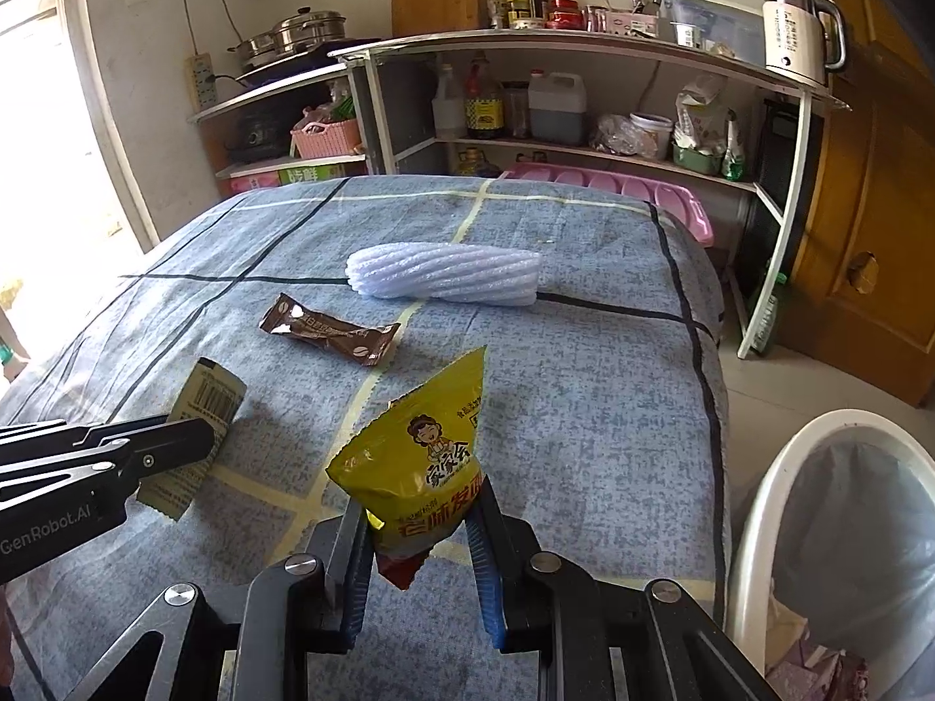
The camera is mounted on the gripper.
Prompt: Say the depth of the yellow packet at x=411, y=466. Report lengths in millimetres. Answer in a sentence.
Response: Seen from the camera, the yellow packet at x=411, y=466 lies at a depth of 90 mm.

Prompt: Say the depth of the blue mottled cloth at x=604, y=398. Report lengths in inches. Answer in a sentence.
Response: In camera coordinates, the blue mottled cloth at x=604, y=398 has a depth of 6.4 in.

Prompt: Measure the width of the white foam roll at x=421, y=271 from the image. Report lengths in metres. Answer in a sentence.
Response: A grasp on the white foam roll at x=421, y=271 requires a jaw opening of about 0.031 m.

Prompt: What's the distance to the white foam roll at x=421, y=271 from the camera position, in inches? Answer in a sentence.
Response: Seen from the camera, the white foam roll at x=421, y=271 lies at a depth of 8.4 in.

